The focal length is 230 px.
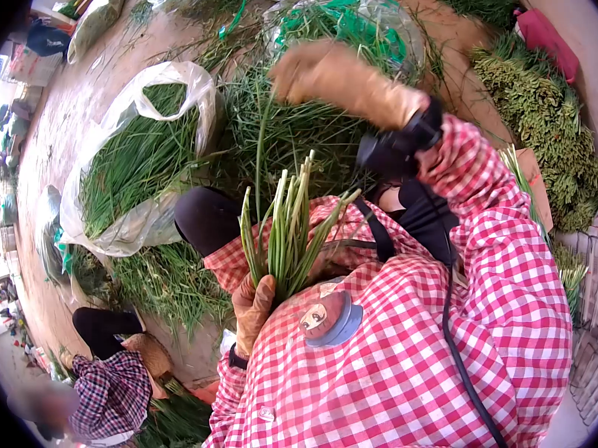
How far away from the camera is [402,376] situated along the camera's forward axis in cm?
12.3

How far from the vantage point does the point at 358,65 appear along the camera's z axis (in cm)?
16.6

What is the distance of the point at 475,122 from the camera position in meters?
0.633

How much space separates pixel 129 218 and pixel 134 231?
0.132ft

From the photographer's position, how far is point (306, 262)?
282 mm

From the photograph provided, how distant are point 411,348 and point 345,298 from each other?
0.352 ft

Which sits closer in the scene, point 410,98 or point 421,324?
point 421,324

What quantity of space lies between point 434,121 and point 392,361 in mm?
210

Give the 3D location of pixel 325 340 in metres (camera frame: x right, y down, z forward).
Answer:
(0.023, 0.109, 0.196)

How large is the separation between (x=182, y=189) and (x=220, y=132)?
0.304 meters

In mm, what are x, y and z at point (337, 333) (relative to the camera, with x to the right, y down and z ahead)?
(36, 105, 201)

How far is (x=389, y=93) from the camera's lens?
0.170 metres

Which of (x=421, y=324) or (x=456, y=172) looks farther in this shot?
(x=456, y=172)

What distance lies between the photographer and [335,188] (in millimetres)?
610

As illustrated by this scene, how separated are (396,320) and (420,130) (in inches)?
6.61

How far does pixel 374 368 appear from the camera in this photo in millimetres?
135

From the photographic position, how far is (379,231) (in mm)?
348

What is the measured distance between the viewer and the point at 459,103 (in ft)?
2.087

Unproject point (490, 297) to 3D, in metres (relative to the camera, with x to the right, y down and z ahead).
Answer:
(0.155, 0.063, 0.133)

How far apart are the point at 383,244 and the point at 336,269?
0.080 metres
